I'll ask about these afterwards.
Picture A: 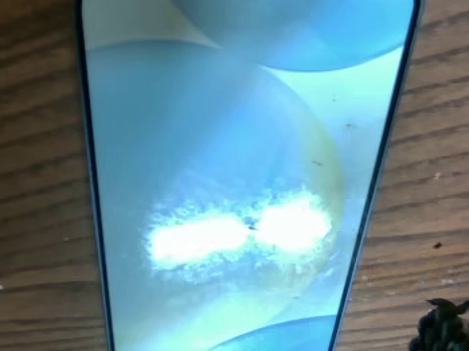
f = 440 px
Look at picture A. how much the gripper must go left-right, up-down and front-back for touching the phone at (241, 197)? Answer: Right by 17 mm, up by 18 mm, forward by 32 mm.
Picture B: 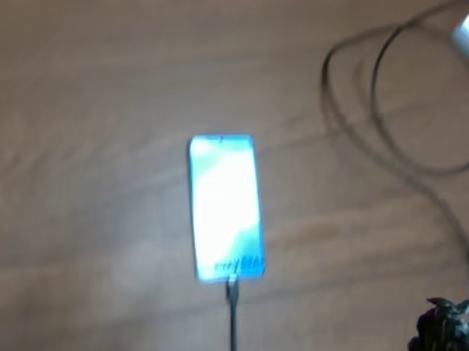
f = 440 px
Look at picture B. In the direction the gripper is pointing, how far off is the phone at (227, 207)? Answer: 354 mm.
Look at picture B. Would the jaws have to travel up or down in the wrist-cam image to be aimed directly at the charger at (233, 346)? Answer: Down.
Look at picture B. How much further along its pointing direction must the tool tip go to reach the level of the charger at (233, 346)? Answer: 267 mm.
